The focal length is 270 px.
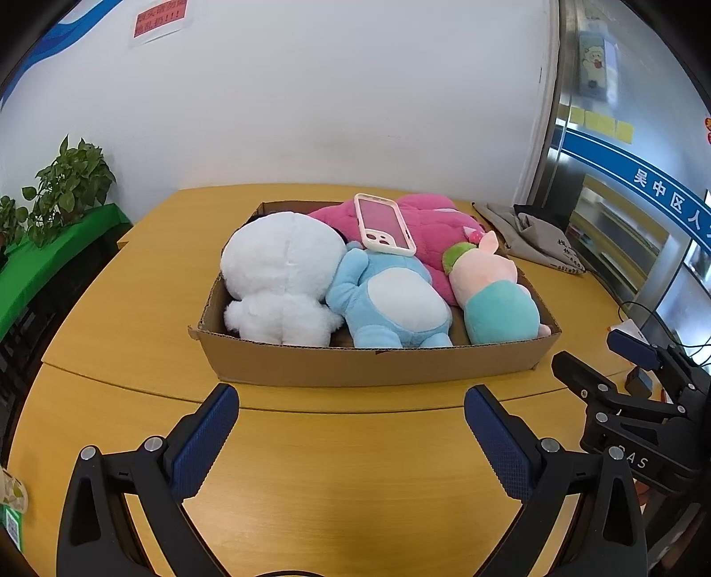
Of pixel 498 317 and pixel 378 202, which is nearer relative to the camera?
pixel 498 317

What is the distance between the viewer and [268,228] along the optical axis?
0.952 ft

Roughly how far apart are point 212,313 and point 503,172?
1077mm

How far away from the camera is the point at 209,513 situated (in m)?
0.177

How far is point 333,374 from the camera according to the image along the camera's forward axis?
0.912ft

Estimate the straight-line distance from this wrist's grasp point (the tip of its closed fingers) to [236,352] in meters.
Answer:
0.160

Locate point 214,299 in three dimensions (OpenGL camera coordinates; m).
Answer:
(-0.159, 0.008, -0.289)

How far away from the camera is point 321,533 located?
183 mm

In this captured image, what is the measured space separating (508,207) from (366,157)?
1.791ft

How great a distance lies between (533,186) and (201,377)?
49.03 inches

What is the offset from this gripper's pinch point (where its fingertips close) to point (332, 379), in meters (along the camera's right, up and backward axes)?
(-0.021, -0.044, -0.157)

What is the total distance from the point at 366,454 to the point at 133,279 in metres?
0.520

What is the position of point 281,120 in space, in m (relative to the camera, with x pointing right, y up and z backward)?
(-0.226, 0.593, -0.706)

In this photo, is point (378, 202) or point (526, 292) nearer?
point (526, 292)

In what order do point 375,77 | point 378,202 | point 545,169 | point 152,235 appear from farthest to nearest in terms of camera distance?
point 545,169 > point 375,77 > point 152,235 > point 378,202

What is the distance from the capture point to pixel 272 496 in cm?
20.5

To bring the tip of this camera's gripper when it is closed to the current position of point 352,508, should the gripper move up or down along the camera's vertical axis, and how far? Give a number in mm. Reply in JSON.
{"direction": "down", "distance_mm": 156}

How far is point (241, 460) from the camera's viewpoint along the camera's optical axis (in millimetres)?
229

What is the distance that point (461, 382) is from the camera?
1.064ft

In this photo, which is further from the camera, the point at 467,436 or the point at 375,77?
the point at 375,77

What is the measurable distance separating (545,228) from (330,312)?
0.792 meters

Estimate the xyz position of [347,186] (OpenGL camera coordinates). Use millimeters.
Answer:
(-17, 410, -874)

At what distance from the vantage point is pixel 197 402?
267 millimetres

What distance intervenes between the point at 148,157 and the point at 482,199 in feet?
4.264

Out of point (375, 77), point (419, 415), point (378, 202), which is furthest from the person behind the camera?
point (375, 77)

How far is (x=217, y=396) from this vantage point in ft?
0.310

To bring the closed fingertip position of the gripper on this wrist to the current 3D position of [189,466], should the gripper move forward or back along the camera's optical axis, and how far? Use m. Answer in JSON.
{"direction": "back", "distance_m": 0.066}
